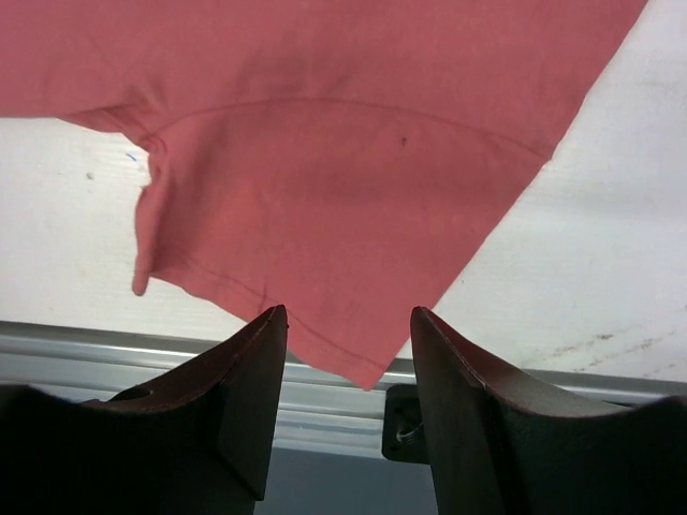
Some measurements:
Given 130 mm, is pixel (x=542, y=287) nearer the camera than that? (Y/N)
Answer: N.
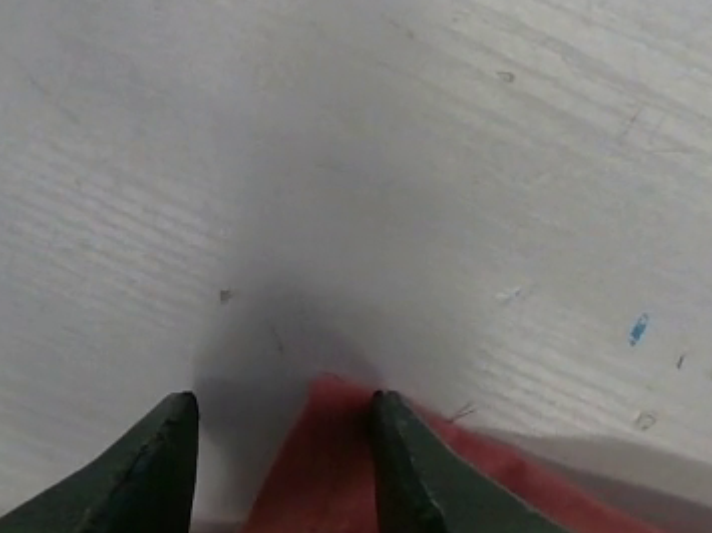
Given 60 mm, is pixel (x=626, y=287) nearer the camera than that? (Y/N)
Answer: N.
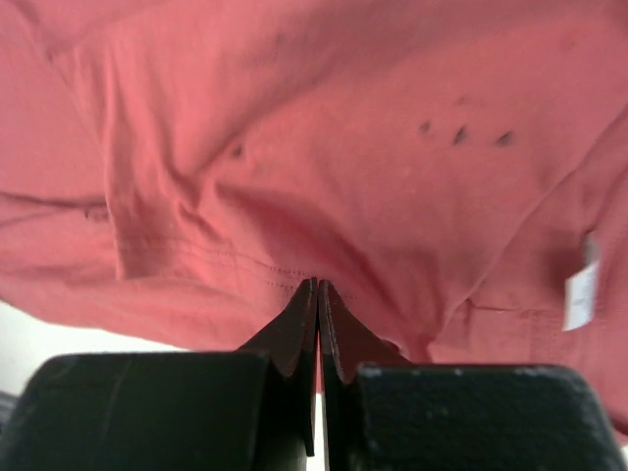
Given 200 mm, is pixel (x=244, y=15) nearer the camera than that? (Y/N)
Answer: Y.
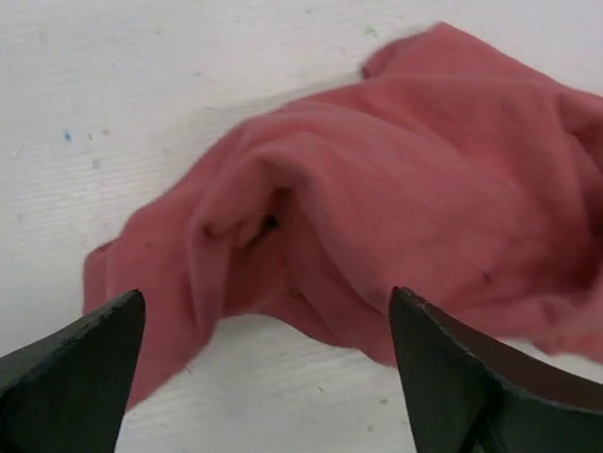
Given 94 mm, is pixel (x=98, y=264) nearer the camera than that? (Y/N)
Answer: N.
